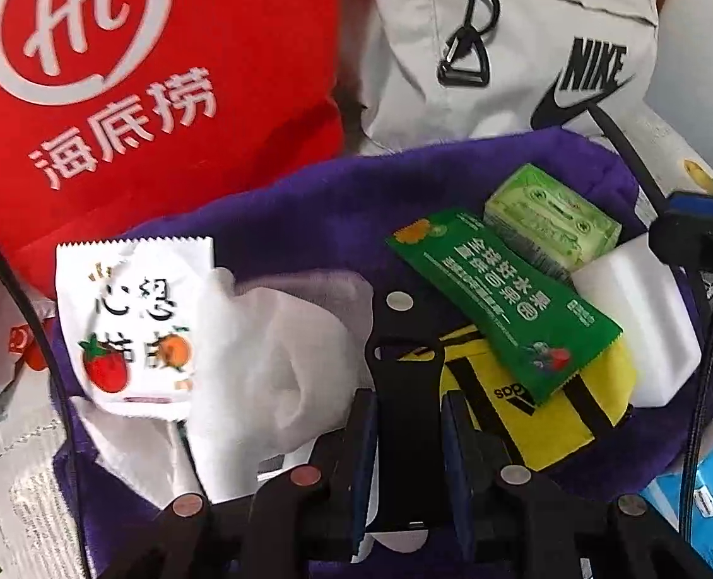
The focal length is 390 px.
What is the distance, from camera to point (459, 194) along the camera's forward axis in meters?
0.22

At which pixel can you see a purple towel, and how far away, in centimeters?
[313, 219], 20.7 centimeters

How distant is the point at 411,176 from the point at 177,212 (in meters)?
0.13

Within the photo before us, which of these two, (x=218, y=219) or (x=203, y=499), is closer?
(x=203, y=499)

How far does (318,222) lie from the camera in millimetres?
209

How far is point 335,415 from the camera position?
0.11 metres

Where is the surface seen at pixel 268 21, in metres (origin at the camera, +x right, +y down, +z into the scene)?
(-0.042, -0.115, 0.135)

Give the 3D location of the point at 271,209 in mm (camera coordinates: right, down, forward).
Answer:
(-45, -41, 196)

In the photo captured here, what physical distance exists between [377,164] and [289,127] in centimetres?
5.2

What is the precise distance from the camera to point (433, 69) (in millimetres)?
191

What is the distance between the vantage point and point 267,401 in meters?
0.10

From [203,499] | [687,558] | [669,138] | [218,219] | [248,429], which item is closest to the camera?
[687,558]

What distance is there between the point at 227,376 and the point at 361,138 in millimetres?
211

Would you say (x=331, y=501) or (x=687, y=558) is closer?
(x=687, y=558)

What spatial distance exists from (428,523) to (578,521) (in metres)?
0.06

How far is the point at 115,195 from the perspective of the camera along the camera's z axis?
17.0 cm

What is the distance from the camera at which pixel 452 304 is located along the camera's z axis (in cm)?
18.9

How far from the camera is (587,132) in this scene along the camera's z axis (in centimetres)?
26.3
